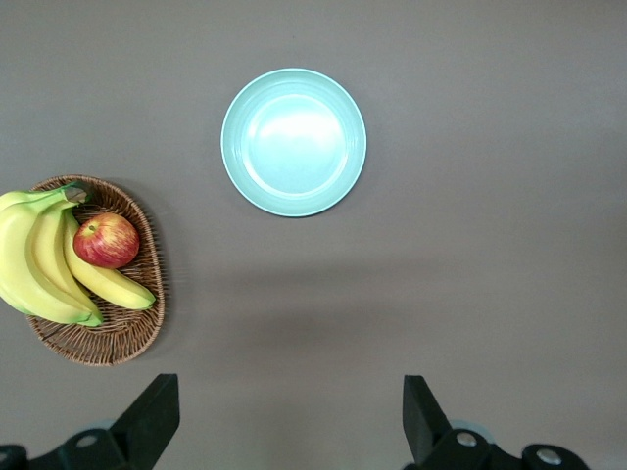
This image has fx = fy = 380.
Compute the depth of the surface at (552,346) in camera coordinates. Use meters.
0.586 m.
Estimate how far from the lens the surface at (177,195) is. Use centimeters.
55.1 cm.
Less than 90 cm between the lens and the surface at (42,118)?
Yes.
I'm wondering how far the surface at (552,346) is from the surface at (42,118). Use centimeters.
82.9 cm.
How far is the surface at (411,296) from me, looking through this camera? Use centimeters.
57.4 cm.
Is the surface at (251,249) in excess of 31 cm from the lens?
Yes.
